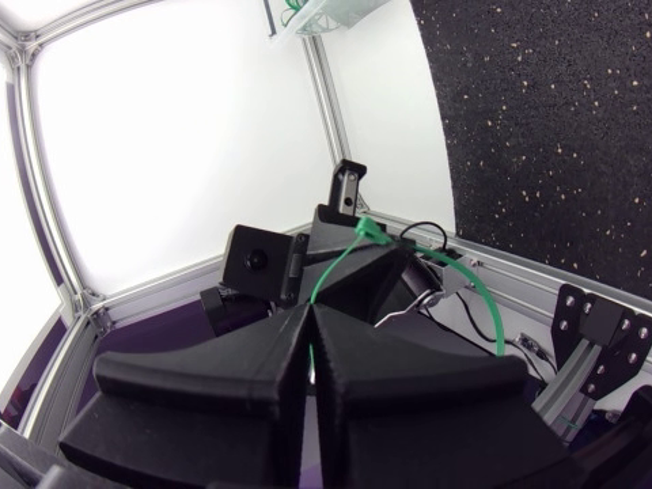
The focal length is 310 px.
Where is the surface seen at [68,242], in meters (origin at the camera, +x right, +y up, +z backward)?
(-0.623, -0.004, -0.558)

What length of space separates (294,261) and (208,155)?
569 mm

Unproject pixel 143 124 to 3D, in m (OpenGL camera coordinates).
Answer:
(-0.418, 0.272, -0.579)

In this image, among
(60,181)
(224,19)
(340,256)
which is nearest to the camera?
(340,256)

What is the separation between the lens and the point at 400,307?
425mm

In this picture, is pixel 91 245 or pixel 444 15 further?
pixel 91 245

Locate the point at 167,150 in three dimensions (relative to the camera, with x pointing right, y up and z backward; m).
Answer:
(-0.363, 0.215, -0.620)

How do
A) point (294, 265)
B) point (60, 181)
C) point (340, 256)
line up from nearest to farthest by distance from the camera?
point (340, 256) < point (294, 265) < point (60, 181)

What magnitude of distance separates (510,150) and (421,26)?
0.773 ft

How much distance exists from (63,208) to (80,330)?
0.960ft

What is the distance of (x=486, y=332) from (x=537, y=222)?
10.43 inches

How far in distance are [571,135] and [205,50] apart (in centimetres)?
74.1

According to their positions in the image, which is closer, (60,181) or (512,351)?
(512,351)

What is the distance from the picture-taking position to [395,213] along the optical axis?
0.682 metres

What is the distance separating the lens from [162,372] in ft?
0.125

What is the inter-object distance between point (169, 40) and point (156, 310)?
0.659 m

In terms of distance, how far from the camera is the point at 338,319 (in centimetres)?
9.1

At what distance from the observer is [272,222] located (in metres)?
0.772

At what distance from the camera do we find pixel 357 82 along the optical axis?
0.608 meters

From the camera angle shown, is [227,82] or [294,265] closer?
[294,265]

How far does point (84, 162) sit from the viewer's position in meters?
0.537

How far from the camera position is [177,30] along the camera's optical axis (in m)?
0.543

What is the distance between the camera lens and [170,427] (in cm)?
3.4
